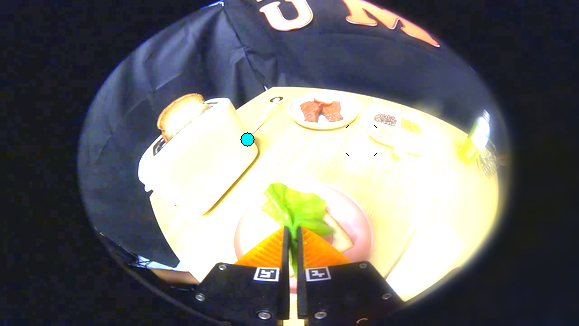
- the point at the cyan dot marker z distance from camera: 0.278 metres
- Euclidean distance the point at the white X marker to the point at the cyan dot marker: 0.248 metres
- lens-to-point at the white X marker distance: 0.310 metres
